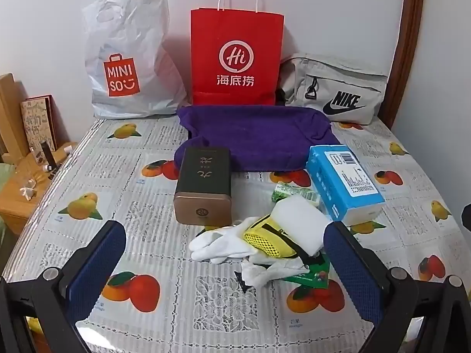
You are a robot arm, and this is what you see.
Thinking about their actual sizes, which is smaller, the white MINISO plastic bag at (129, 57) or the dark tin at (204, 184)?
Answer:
dark tin
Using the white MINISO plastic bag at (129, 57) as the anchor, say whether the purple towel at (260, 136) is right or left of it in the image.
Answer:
right
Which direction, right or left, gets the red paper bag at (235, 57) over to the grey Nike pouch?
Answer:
right
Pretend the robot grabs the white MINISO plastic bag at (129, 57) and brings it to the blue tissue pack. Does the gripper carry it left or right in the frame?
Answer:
right
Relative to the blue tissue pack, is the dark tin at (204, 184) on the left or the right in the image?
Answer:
left
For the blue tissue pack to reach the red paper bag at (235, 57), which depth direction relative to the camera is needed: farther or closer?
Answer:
farther
